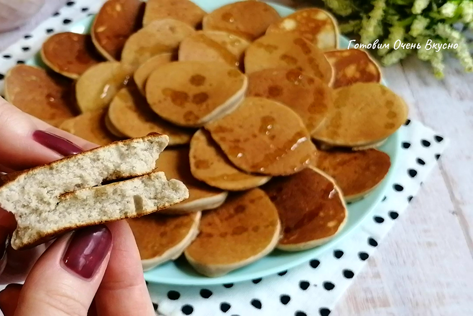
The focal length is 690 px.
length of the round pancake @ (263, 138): 65mm.
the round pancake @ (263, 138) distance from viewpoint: 408mm.
